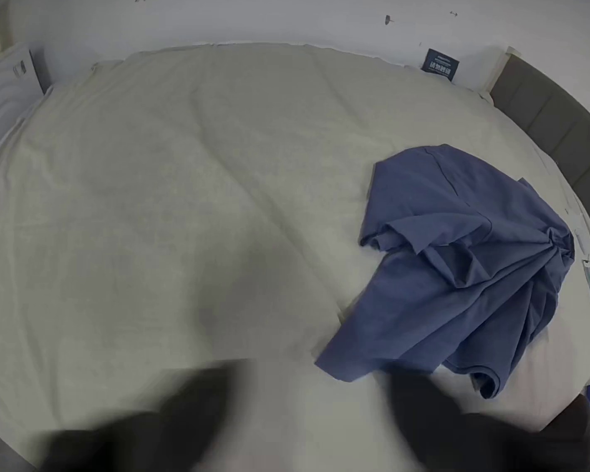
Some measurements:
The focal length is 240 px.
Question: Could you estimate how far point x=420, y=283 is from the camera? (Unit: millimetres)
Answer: 190

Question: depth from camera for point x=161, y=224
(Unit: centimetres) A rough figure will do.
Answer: 20

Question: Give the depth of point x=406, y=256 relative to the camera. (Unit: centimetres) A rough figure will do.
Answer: 20

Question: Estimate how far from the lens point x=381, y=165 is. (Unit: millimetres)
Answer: 262

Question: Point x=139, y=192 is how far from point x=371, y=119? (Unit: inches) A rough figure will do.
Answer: 13

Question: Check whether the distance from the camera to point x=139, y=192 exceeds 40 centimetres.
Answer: Nope.

